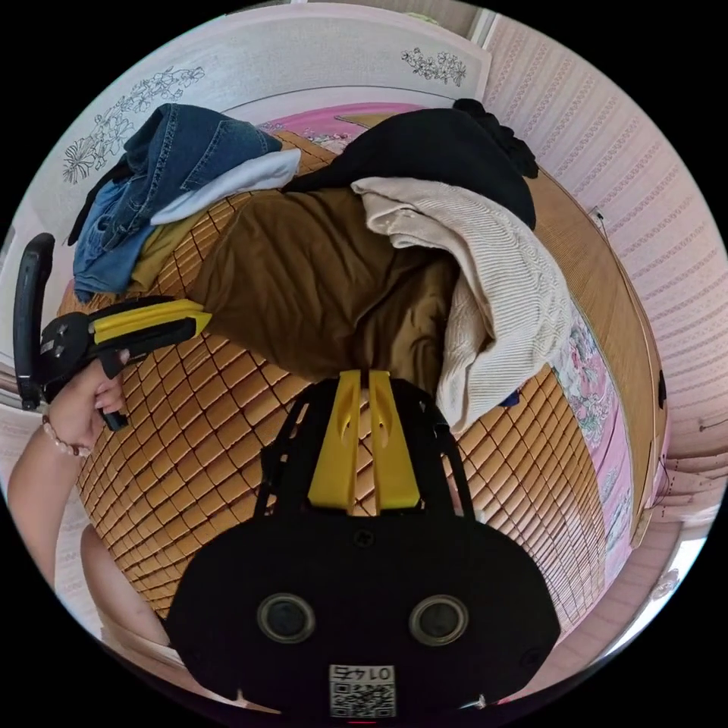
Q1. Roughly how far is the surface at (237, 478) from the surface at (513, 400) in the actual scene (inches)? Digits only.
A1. 11.1

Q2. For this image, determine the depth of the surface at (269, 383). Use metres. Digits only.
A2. 0.186

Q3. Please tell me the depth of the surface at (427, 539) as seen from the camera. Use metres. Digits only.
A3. 0.043

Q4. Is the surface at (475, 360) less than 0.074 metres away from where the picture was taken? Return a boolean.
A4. False

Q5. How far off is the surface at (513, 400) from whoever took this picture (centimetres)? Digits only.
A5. 18.5

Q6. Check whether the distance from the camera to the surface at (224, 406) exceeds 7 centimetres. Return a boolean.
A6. True

